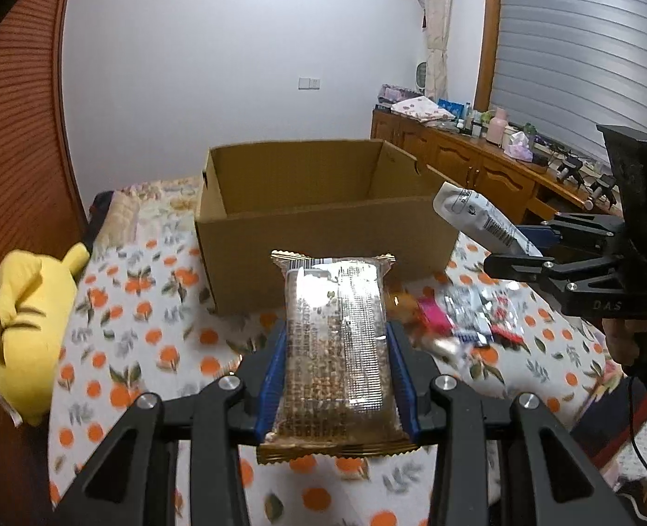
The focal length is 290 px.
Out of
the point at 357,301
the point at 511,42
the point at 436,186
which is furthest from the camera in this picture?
the point at 511,42

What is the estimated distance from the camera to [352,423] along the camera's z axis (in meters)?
0.090

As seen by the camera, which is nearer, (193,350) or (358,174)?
(193,350)

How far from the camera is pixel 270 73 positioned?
1.682 m

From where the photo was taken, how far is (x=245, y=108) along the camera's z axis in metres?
1.774

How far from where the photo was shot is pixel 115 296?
297 millimetres

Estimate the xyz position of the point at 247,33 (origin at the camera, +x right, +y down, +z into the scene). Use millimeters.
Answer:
(-550, -1543, 1426)

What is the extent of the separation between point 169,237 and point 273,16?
1932 millimetres

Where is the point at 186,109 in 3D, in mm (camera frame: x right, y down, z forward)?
(-963, -1045, 1601)

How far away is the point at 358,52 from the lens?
1.774 m

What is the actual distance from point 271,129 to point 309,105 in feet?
1.141

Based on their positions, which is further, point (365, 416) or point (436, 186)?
point (436, 186)

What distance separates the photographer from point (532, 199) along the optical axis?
1075mm

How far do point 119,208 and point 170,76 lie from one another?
122.3 centimetres

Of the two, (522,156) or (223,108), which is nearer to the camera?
(522,156)

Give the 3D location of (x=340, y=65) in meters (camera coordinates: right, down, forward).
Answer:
(0.113, -1.505, 1.809)

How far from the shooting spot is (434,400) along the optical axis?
7.2 cm

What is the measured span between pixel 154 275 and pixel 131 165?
6.233ft

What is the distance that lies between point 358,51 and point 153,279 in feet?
7.378

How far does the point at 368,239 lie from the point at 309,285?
0.177 metres

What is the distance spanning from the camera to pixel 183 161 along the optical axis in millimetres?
1821

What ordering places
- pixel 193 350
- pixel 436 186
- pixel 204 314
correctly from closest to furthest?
pixel 193 350, pixel 204 314, pixel 436 186

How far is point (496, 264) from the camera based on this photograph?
169mm
